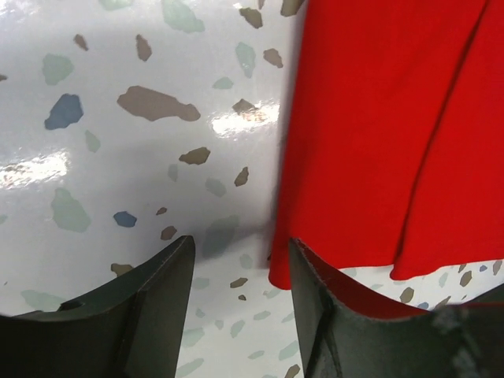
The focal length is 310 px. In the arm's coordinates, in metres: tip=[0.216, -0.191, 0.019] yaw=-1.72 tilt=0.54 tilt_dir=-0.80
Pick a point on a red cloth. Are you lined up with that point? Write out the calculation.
Red cloth: pixel (392, 179)
Where the gripper would land: (233, 230)
Error right in the image ≈ 0.098 m
Error up in the image ≈ 0.017 m
Image right, in the arm's axes = (cos(yaw), sin(yaw)) = (cos(-1.72), sin(-1.72)) = (-0.149, -0.989)
Image up, in the arm's axes = (-sin(yaw), cos(yaw)) = (0.989, -0.149)
Move = error right * image right + error up * image up = 0.098 * (-0.149, -0.989) + 0.017 * (0.989, -0.149) = (0.002, -0.099) m
Target = tip + move = (0.216, -0.191) + (0.002, -0.099) = (0.218, -0.290) m
Length of the move = sqrt(0.002^2 + (-0.099)^2) = 0.099 m
Lined up (within 0.02 m)? 0.099 >= 0.02, so no
